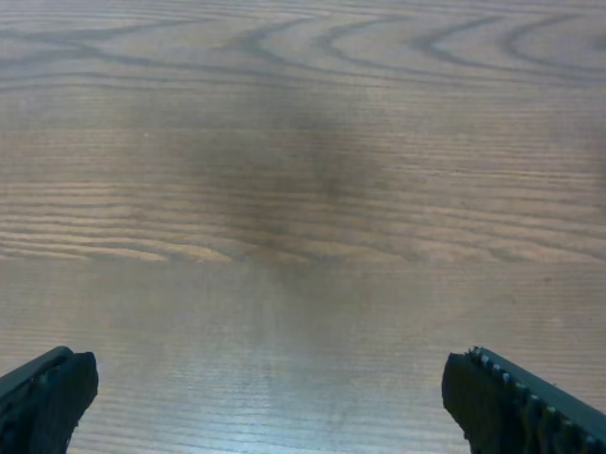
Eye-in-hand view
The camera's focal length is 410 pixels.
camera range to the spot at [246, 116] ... 43.1 cm.
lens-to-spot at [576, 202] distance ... 41.4 cm.
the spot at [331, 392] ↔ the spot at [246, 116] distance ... 28.3 cm.
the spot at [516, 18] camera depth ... 48.1 cm.
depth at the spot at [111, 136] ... 41.9 cm.
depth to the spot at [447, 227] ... 40.1 cm.
